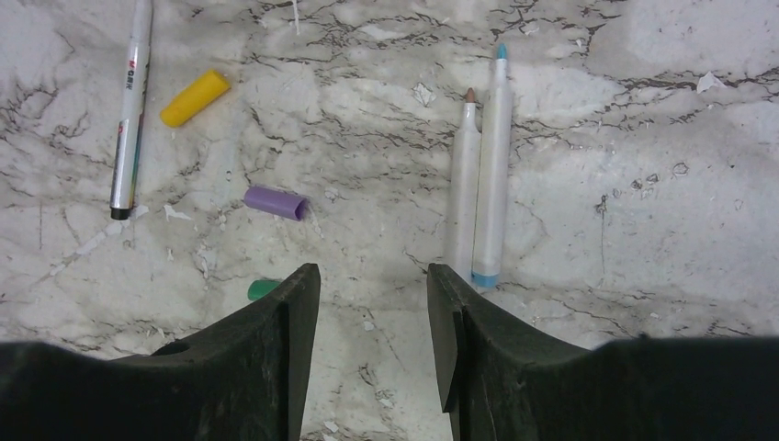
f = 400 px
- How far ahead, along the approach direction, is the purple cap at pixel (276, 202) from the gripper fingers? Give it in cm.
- 5.9 cm
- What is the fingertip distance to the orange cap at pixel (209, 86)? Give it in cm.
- 13.8 cm
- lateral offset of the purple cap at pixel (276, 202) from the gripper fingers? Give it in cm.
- 5.2 cm to the left
